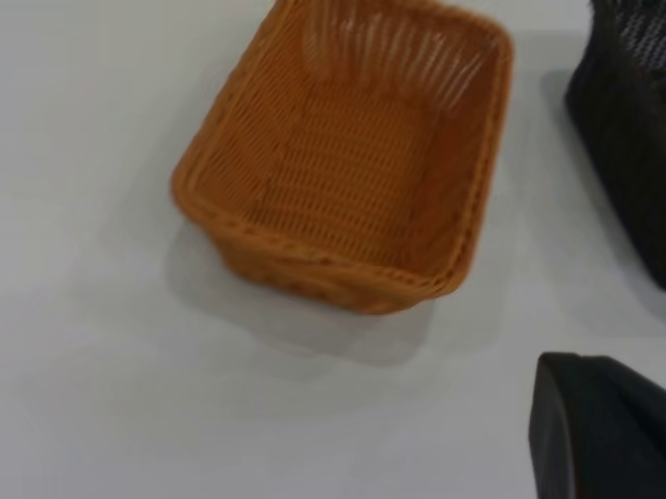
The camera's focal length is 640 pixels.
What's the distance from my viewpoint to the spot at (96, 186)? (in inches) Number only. 19.6
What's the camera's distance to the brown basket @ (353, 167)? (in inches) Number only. 21.2
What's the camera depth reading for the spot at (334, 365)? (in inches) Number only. 17.7
